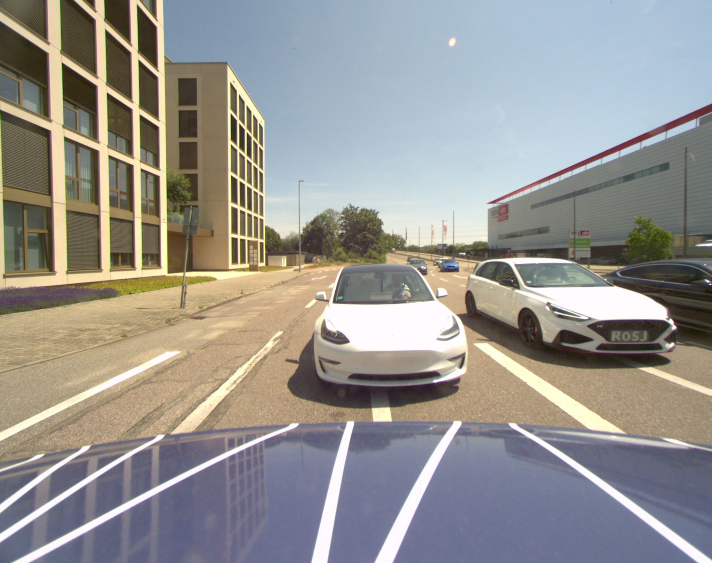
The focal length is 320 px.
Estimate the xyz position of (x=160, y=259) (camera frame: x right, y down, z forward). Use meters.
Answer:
(-14.07, -1.61, 22.44)

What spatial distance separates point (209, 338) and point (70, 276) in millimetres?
13278

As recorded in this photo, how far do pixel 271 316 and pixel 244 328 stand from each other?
162 centimetres

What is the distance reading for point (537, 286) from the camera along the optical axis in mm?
6706

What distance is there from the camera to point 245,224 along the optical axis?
39919mm

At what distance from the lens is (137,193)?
778 inches

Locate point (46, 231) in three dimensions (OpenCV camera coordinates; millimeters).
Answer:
(-14224, -2322, 14170)

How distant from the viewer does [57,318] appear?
940 centimetres

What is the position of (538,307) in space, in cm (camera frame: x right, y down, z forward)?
(289, 39, 509)

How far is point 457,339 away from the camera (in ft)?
12.4

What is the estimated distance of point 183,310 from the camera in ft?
34.3

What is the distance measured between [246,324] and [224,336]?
1311 millimetres

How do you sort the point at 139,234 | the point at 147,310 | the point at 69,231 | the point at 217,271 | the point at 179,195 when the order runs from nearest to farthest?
the point at 147,310, the point at 69,231, the point at 139,234, the point at 179,195, the point at 217,271

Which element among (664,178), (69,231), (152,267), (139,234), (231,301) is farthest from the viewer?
(664,178)

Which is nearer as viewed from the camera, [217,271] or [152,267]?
[152,267]

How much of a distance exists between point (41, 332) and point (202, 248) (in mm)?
29050

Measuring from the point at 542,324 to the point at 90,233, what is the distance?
20.8 meters

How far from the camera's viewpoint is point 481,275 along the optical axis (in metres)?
7.51

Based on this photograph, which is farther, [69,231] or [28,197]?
[69,231]

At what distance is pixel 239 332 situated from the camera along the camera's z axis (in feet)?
26.0

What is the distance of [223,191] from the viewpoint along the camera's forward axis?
112 ft

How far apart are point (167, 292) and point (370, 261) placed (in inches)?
2279

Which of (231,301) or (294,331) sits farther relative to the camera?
(231,301)
